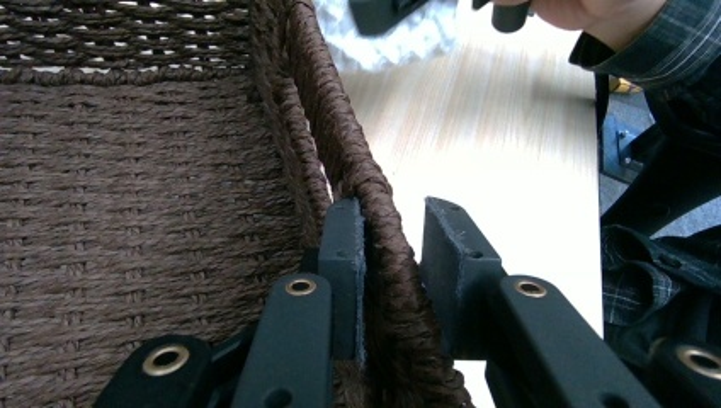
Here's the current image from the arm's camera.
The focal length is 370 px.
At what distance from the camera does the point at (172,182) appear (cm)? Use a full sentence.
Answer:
The point at (172,182) lies at roughly 21.0 cm from the camera.
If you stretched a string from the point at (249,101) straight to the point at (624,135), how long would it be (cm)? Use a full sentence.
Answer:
Measured point to point, the point at (249,101) and the point at (624,135) are 143.6 cm apart.
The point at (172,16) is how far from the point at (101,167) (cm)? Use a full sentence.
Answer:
Measured in 3D, the distance from the point at (101,167) to the point at (172,16) is 10.3 cm.
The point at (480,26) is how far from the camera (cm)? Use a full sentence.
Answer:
Relative to the camera, the point at (480,26) sits at a depth of 36.5 cm.
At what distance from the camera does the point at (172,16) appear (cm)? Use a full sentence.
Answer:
Judging by eye, the point at (172,16) is 22.7 cm from the camera.
